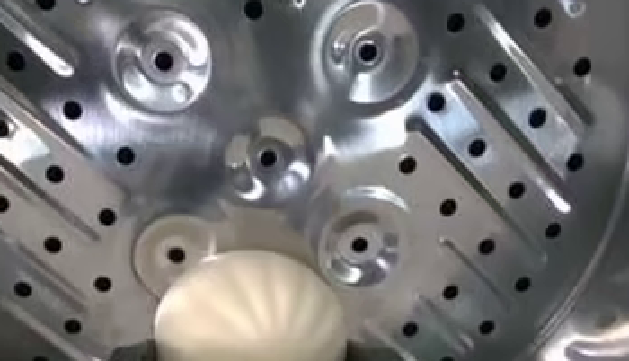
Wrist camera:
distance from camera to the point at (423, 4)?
216 mm
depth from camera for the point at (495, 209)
241 mm
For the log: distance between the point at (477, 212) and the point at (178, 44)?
130 mm
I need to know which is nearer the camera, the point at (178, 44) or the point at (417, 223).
the point at (178, 44)
